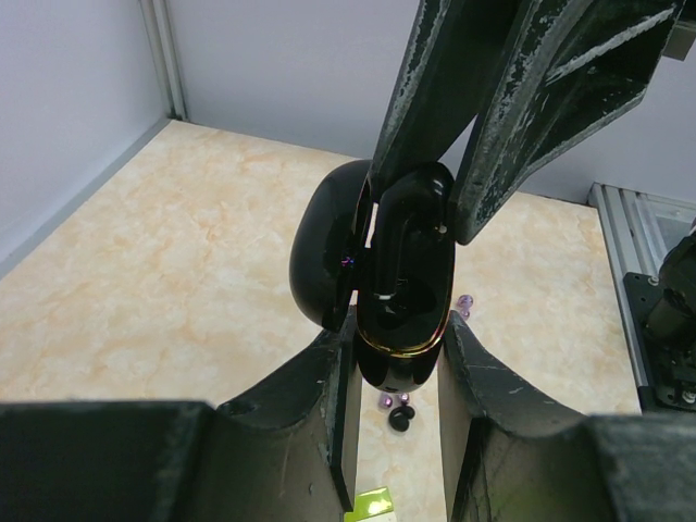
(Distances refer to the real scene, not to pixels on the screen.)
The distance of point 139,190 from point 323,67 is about 327mm.
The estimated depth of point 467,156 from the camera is 92mm.
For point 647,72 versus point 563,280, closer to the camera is point 647,72.
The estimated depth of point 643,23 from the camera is 100mm.
